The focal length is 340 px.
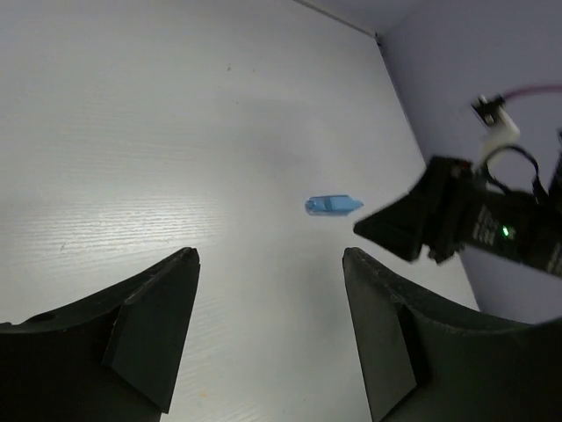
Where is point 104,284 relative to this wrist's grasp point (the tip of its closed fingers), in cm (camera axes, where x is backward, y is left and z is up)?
(-12.7, 13.9, -3.9)

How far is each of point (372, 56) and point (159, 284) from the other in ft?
2.572

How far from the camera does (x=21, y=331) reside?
2.23 inches

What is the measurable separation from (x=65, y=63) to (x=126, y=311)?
1.083ft

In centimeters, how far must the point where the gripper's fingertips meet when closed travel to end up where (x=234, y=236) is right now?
22.6

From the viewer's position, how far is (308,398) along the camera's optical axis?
36.2 centimetres

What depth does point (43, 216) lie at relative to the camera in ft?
0.868

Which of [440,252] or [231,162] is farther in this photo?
[231,162]

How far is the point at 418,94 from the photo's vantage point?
2.622 ft

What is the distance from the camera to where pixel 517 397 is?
0.142 feet

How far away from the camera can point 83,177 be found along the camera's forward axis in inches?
11.55

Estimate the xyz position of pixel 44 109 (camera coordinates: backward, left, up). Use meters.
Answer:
(-0.291, 0.205, 0.091)

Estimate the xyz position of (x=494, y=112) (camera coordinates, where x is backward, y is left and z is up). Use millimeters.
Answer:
(-297, -184, 90)

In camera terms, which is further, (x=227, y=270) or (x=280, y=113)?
(x=280, y=113)

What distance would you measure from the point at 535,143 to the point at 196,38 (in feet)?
2.057

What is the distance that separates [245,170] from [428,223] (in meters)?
0.212

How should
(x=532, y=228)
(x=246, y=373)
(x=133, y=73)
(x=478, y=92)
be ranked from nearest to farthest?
1. (x=532, y=228)
2. (x=246, y=373)
3. (x=133, y=73)
4. (x=478, y=92)

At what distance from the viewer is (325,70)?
0.608 metres

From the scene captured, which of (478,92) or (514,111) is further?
(478,92)

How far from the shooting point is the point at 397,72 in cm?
83.3

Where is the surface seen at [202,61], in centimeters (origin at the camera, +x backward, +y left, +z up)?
(-42.7, 10.1, 19.2)

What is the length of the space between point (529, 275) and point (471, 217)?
495 millimetres

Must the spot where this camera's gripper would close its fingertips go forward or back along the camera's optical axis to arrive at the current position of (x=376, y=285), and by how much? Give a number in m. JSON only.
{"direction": "back", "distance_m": 0.052}

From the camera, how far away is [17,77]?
0.286 metres

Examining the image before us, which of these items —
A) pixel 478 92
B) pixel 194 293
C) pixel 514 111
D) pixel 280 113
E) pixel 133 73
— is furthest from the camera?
pixel 478 92

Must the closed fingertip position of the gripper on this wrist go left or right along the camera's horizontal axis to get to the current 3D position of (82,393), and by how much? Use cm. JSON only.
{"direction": "left", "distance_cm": 3.4}

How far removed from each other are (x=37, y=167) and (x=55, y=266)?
0.083 meters
